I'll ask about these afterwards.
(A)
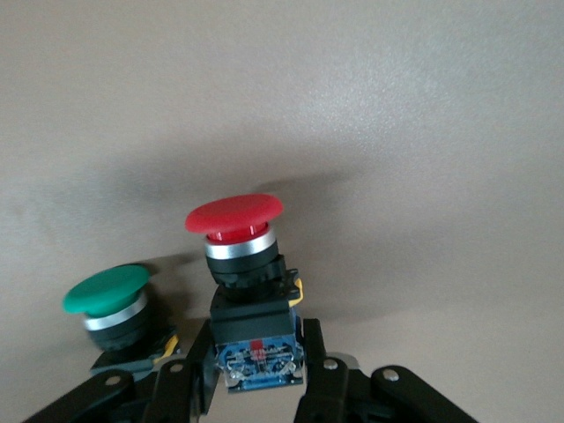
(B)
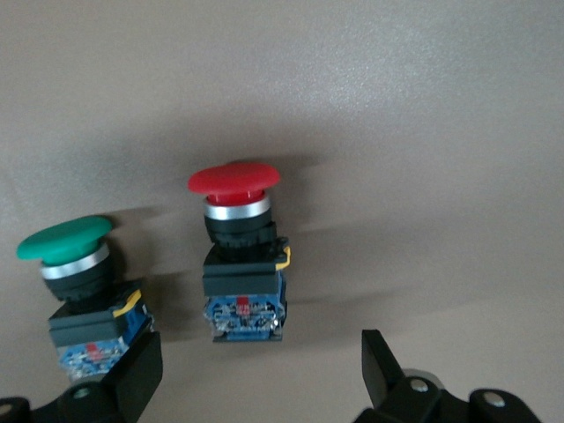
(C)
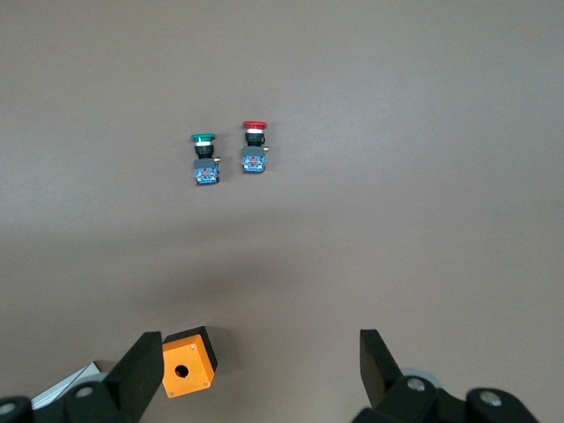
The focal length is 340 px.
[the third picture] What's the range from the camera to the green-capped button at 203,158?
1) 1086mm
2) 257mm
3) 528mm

3)

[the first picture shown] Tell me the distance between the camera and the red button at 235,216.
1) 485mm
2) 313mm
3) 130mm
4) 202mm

3)

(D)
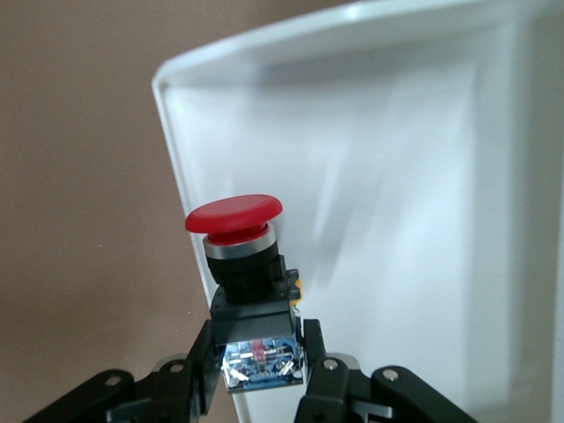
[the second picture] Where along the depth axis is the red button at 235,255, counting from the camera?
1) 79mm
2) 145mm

2)

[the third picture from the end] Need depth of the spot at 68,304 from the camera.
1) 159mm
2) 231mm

1)

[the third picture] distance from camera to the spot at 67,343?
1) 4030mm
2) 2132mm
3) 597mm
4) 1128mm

3)

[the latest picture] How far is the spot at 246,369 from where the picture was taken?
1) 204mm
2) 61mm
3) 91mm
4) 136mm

4)

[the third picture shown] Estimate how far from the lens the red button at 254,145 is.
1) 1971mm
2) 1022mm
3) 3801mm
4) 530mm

4)

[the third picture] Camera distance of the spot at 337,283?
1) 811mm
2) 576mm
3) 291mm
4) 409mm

2)

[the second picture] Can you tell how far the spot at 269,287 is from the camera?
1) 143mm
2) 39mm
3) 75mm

1)

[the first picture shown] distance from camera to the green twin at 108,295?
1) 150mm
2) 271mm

1)

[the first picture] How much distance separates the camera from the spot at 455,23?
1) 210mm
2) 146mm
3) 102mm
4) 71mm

2)

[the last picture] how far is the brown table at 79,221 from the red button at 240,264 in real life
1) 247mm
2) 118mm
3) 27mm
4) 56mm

1)

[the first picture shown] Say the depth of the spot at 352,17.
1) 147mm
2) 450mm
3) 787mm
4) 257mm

1)

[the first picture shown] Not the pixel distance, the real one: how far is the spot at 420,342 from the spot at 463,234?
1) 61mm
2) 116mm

1)

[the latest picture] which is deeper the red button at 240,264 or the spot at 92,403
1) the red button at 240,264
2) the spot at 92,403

1)

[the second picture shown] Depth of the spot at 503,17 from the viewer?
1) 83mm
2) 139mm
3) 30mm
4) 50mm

2)

